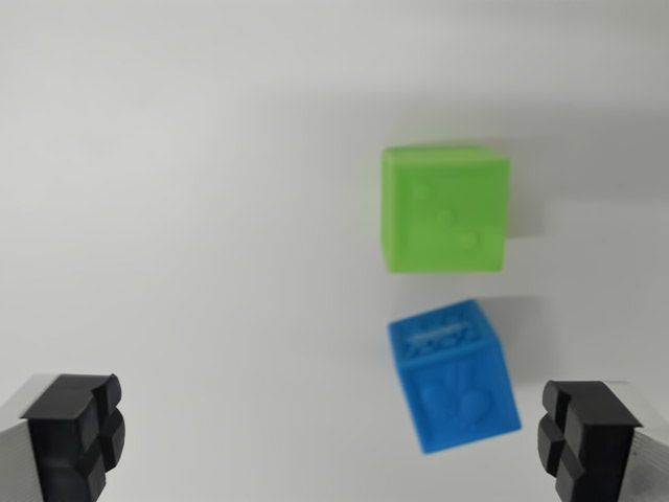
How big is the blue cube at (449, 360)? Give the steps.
Physical size ≈ 7.3 cm
Edge pixels: (436, 310), (471, 441)
Apparent size = √((471 - 436)² + (441 - 310)²) = 136 px
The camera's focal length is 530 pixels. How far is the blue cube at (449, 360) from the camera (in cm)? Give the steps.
Distance from the camera = focal length · physical size / apparent size = 530 · 7.3 / 136 = 28.4 cm
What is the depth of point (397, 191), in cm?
24.2
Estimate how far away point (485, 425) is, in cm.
27.6
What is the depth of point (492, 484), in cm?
34.5
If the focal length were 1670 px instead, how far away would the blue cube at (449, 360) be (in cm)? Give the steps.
Distance from the camera = focal length · physical size / apparent size = 1670 · 7.3 / 136 = 89.6 cm
